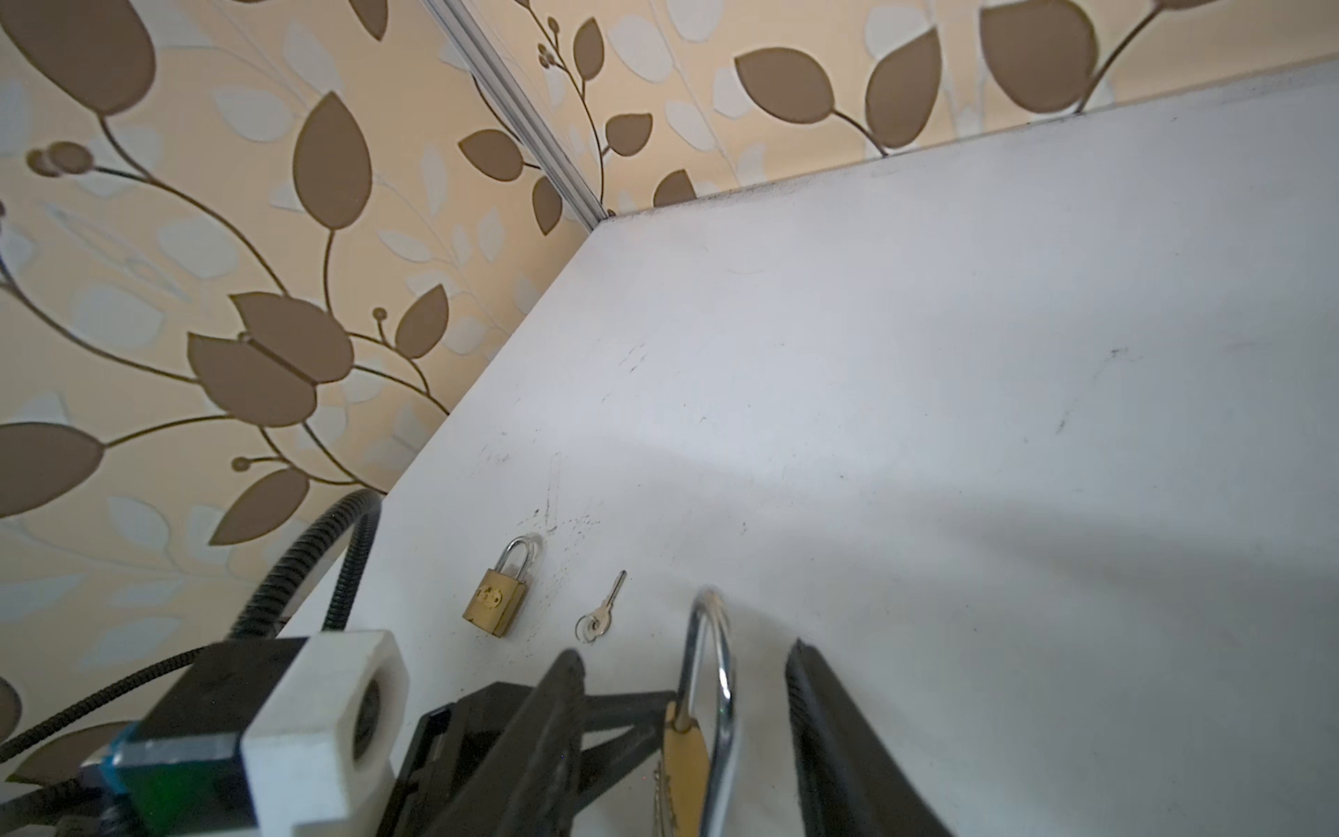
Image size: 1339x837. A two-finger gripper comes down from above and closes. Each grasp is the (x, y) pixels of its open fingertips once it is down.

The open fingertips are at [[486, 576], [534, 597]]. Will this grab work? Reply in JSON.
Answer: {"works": true}

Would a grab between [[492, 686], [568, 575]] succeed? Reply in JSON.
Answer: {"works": false, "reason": "misses"}

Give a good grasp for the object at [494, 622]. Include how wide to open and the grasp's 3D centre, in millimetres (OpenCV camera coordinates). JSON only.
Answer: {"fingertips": [[471, 638], [543, 543]], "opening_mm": 85, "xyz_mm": [-146, 141, 384]}

